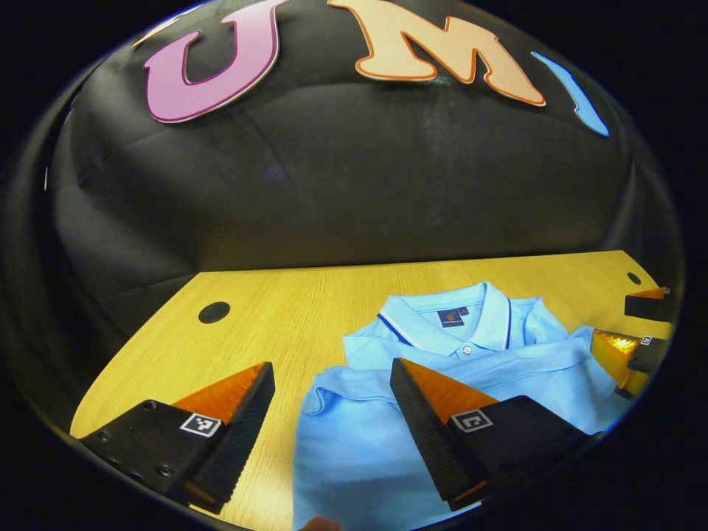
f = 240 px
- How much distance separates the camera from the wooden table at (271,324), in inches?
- ~11.3 in
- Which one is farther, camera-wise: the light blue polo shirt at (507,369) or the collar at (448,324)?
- The collar
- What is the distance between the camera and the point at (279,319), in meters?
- ~0.296 m
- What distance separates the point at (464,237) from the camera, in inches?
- ~14.4 in
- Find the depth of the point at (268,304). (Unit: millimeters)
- ~329 mm
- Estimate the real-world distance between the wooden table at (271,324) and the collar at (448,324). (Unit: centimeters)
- ~22.2 cm
